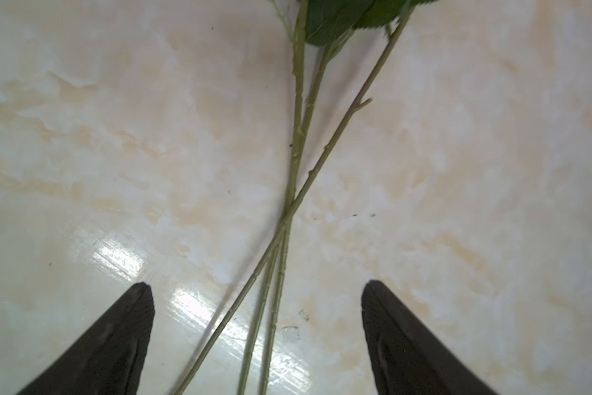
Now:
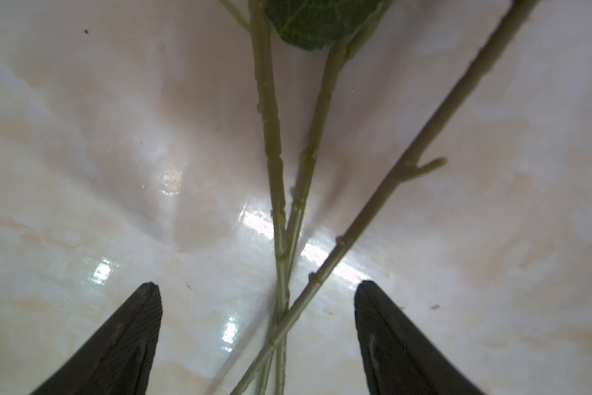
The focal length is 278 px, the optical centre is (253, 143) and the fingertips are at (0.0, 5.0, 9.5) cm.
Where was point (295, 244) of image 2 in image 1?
[299, 162]
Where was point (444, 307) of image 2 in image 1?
[378, 215]
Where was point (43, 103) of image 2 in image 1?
[176, 58]
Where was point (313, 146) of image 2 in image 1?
[313, 100]
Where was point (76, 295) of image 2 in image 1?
[147, 197]
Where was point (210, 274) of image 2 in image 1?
[245, 182]
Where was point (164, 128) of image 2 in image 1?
[239, 82]
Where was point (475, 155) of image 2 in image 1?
[385, 102]
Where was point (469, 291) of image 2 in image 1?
[390, 204]
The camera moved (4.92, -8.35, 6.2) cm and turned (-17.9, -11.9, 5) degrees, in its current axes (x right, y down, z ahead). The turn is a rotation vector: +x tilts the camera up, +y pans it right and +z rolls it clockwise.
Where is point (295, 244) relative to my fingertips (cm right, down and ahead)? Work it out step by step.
In image 1: (299, 162)
Lens distortion: small
Without the rotation = (299, 162) rotated by (17.9, 11.9, -5) degrees = (362, 65)
Parallax in y = 65 - 244 = -179 px
Pixels from centre = 65 - 143 = -78 px
Depth = (focal length * move down - pixels from centre * move ahead) / parallax = (278 * (-8.35) - (-78) * 6.2) / (-179) = (-2321.3 - (-483.6)) / (-179) = -1837.7 / (-179) = 10.3 cm
Right of the camera: about 1.5 cm
Down from the camera: about 3.5 cm
From the fingertips = (right, down, depth) - fingertips = (1.5, 3.5, 10.3) - (0.0, 5.0, 9.5) = (1.5, -1.5, 0.8) cm
Between the fingers? maybe
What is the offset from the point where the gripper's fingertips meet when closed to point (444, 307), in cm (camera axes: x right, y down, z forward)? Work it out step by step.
In image 1: (378, 215)
Lens distortion: small
Without the rotation = (378, 215) rotated by (17.9, 11.9, -5) degrees = (454, 115)
Parallax in y = 115 - 307 = -192 px
Pixels from centre = 115 - 143 = -28 px
Depth = (focal length * move down - pixels from centre * move ahead) / parallax = (278 * (-8.35) - (-28) * 6.2) / (-192) = (-2321.3 - (-173.6)) / (-192) = -2147.7 / (-192) = 11.2 cm
Right of the camera: about 7.7 cm
Down from the camera: about 6.2 cm
From the fingertips = (right, down, depth) - fingertips = (7.7, 6.2, 11.2) - (0.0, 5.0, 9.5) = (7.7, 1.2, 1.7) cm
Between the fingers? no
